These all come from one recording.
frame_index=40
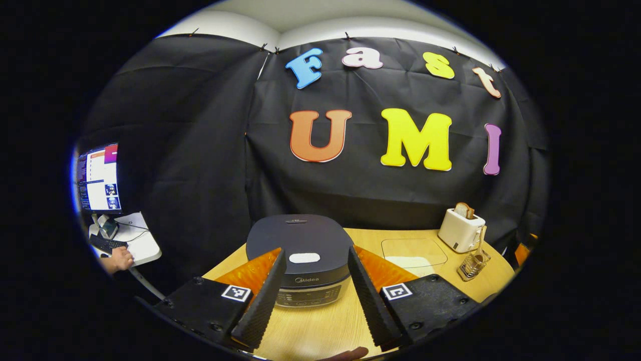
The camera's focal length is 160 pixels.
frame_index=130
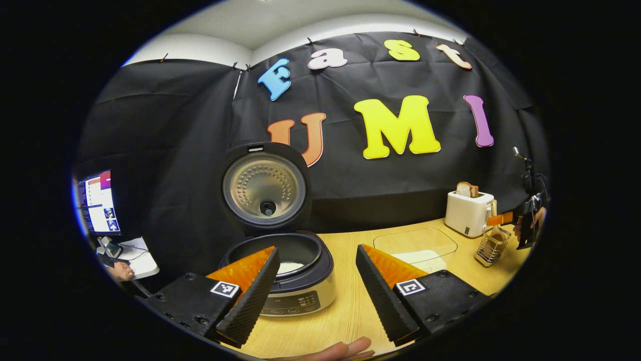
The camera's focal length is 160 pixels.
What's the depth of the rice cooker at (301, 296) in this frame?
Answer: 166 millimeters
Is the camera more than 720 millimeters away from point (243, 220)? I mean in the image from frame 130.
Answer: nope
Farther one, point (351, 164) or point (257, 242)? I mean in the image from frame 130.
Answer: point (351, 164)
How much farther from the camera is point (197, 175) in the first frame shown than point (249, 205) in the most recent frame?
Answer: 278 millimeters
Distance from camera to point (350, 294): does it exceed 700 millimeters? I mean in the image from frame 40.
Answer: nope
